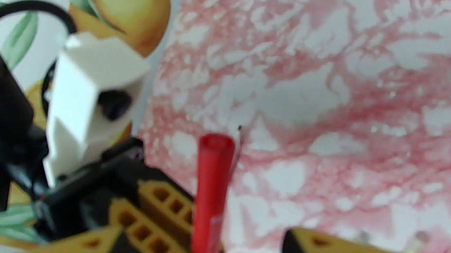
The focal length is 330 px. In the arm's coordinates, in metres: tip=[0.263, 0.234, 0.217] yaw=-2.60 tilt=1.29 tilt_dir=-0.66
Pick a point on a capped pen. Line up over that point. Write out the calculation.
Capped pen: pixel (212, 193)
Going straight down, the gripper lands at: (416, 241)
Error right in the picture ≈ -0.023 m
Error up in the picture ≈ 0.028 m
Picture right, in the arm's axes = (cos(yaw), sin(yaw)) = (cos(-2.60), sin(-2.60)) = (-0.857, -0.516)
Picture up, in the arm's axes = (-sin(yaw), cos(yaw)) = (0.516, -0.857)
Move = error right × picture right + error up × picture up = -0.023 × (-0.857, -0.516) + 0.028 × (0.516, -0.857) = (0.034, -0.012) m
Target = tip + move = (0.263, 0.234) + (0.034, -0.012) = (0.297, 0.222) m
Length of the move = √(0.034² + (-0.012)²) = 0.036 m
Lined up already (within 0.02 m)? 0.036 ≥ 0.02, so no
